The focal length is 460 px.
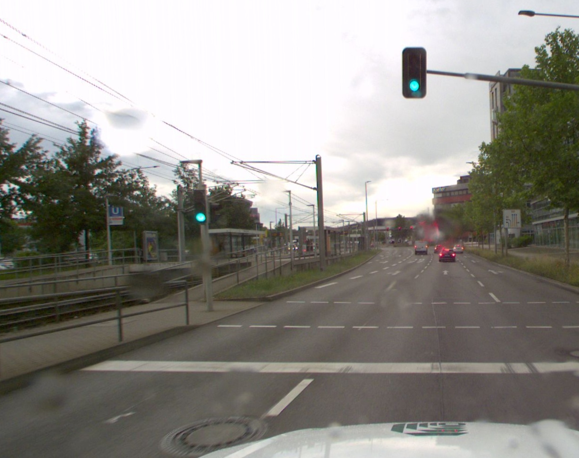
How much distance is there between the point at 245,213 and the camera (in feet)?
279

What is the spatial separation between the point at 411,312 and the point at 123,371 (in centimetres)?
665

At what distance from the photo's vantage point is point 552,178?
1972 centimetres

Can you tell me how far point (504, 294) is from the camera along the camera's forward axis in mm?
13925

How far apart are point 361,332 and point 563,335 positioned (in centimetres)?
369

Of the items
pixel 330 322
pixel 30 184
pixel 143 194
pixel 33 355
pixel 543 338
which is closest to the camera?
pixel 543 338

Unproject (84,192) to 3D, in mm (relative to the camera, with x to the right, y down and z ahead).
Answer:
(-16850, -3036, 46996)

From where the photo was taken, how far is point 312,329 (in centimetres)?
907

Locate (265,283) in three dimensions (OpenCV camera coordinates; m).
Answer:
(-0.73, 2.03, 18.10)

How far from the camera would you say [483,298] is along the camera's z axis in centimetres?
1300

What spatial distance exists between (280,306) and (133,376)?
22.5ft

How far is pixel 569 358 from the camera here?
555 centimetres

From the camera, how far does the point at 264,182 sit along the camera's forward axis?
31.3 meters

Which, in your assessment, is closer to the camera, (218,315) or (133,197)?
(218,315)

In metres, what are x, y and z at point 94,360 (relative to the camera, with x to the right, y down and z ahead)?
(-2.55, 1.82, 7.30)

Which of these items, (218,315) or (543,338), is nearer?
(543,338)

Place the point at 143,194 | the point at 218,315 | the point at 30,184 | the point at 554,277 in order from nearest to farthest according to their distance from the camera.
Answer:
the point at 218,315
the point at 554,277
the point at 30,184
the point at 143,194

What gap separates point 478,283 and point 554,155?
6.70 m

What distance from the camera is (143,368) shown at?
6770 mm

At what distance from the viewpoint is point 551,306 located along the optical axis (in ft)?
35.3

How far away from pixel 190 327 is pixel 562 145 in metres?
17.0

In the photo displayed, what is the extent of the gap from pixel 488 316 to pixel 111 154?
47225 mm

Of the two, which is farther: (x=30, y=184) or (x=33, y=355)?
(x=30, y=184)
